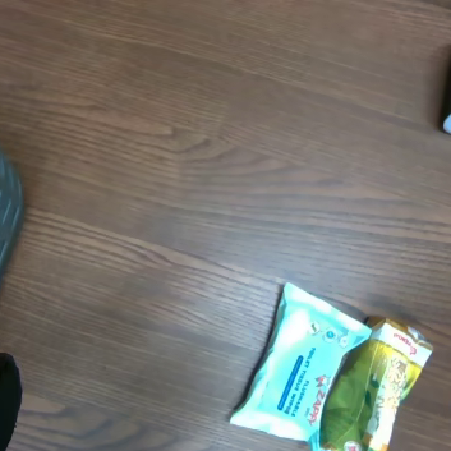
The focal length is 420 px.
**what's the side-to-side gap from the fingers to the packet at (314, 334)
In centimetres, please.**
7.5 to the right

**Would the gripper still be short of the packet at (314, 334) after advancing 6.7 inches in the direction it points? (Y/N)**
Y

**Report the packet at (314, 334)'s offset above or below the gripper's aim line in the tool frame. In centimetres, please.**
17.5 down

